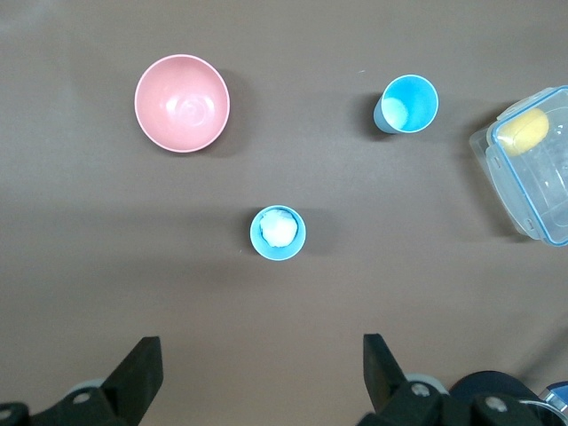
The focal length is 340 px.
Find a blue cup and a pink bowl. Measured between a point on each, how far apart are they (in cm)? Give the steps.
Blue cup: pixel (406, 106), depth ≈ 51.7 cm
Pink bowl: pixel (182, 102), depth ≈ 51.2 cm
Offset across the image ≈ 33.8 cm
Depth offset = 51.7 − 51.2 = 0.5 cm
Straight-line distance = √(offset across the image² + depth offset²) = √(33.8² + 0.5²) = 33.8 cm
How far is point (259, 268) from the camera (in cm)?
55.5
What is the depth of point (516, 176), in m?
0.459
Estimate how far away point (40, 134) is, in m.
0.530
